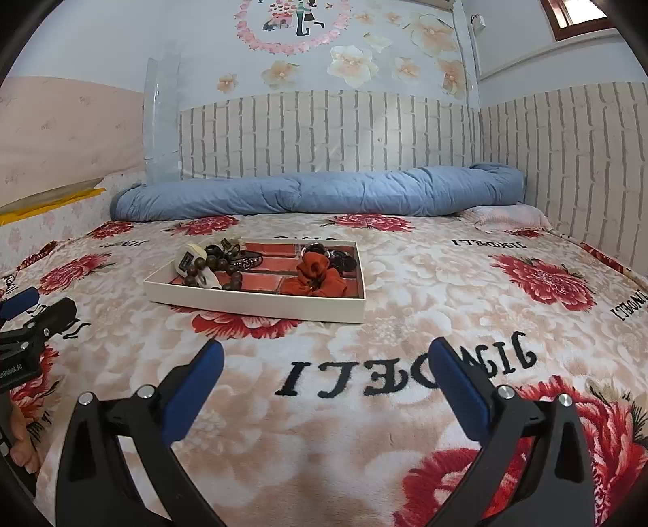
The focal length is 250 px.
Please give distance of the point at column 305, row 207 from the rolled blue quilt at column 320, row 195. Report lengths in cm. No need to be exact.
7 cm
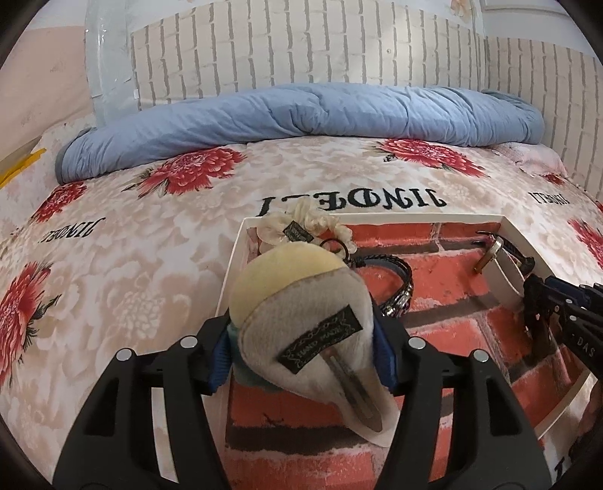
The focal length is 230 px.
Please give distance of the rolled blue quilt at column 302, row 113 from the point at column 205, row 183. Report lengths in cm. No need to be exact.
33 cm
